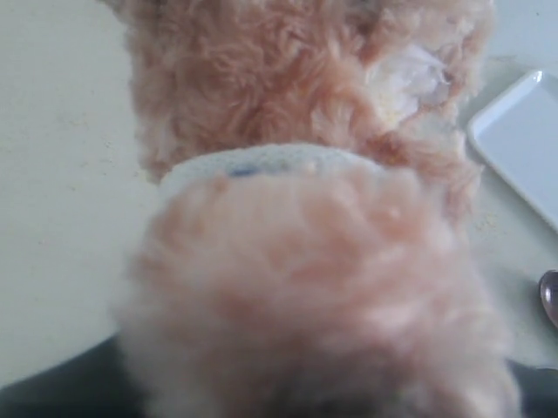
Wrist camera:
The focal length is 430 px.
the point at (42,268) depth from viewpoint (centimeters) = 27
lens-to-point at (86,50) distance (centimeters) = 37
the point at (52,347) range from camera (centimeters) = 25
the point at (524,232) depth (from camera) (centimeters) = 40
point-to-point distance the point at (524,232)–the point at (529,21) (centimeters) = 24
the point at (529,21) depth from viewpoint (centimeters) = 47
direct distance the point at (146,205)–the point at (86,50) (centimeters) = 16
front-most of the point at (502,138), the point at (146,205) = point at (146,205)
